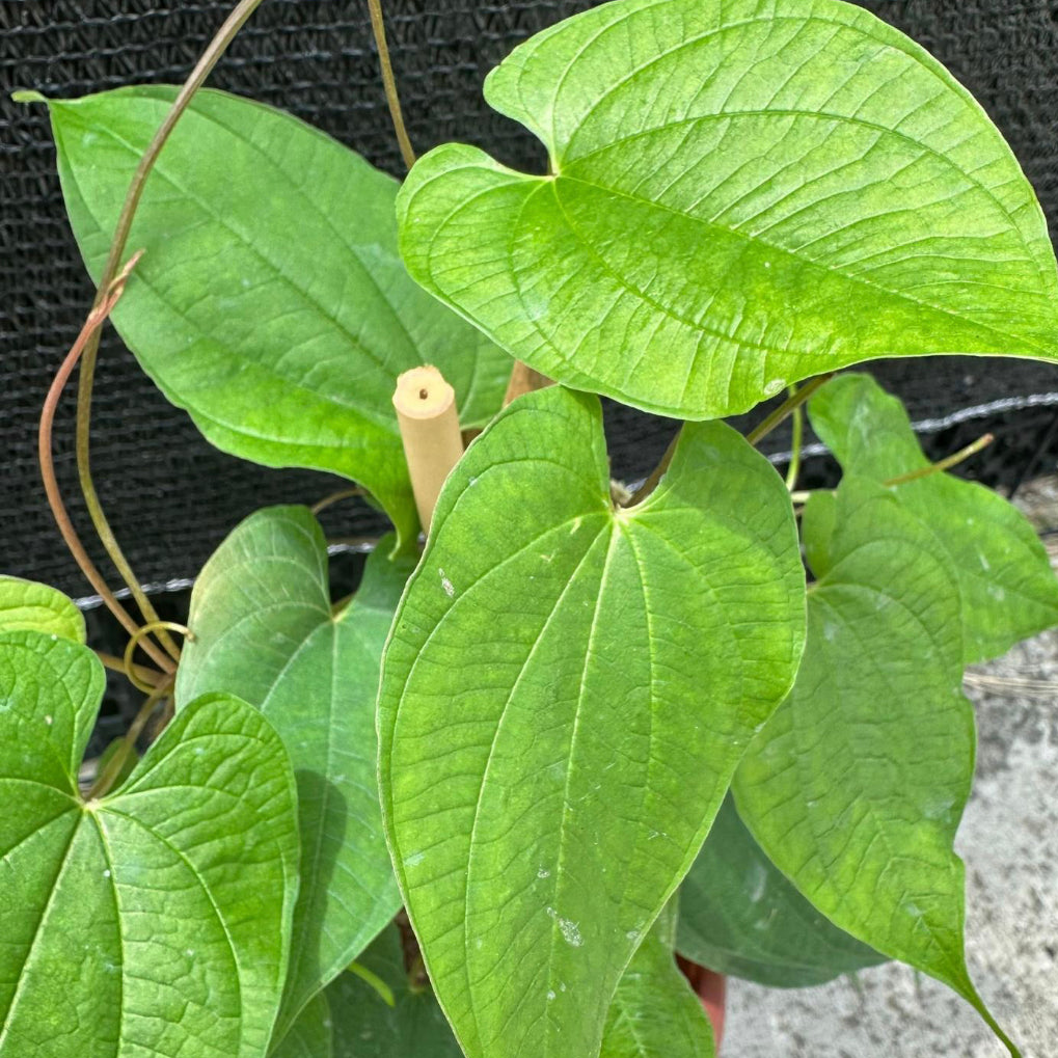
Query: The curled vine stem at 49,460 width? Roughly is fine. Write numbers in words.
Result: three millimetres
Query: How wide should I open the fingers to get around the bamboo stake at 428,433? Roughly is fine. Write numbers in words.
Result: eleven millimetres
